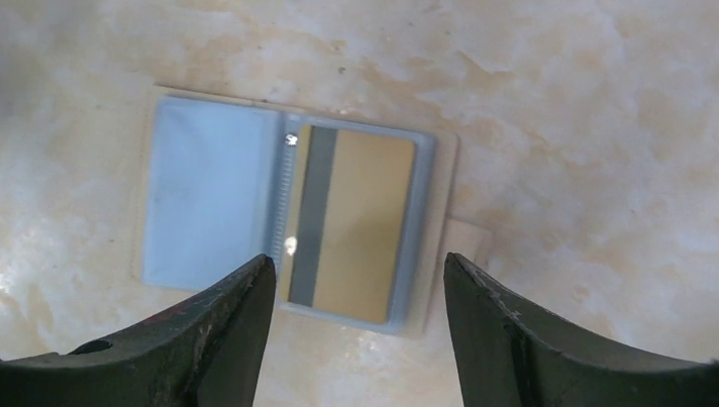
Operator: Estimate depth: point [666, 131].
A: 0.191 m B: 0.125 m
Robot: A
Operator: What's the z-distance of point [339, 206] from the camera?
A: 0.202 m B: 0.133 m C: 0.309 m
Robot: A
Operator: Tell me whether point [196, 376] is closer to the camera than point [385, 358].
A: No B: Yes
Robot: B
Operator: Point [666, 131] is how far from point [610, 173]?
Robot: 0.030 m
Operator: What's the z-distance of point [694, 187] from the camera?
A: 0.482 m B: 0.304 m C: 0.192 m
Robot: C
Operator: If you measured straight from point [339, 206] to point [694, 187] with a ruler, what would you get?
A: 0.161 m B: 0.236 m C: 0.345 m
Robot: A
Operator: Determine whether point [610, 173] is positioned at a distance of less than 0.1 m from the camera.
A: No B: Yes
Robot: A
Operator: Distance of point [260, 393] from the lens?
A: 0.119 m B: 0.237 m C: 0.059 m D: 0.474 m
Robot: B
